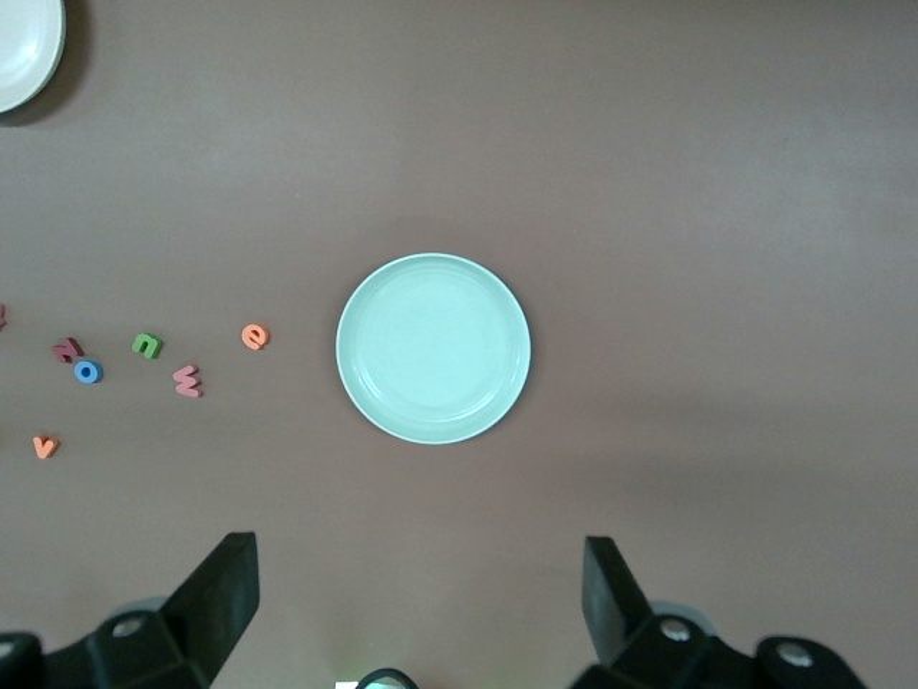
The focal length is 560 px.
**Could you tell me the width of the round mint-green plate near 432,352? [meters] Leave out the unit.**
0.20

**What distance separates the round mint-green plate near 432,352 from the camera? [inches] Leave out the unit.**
23

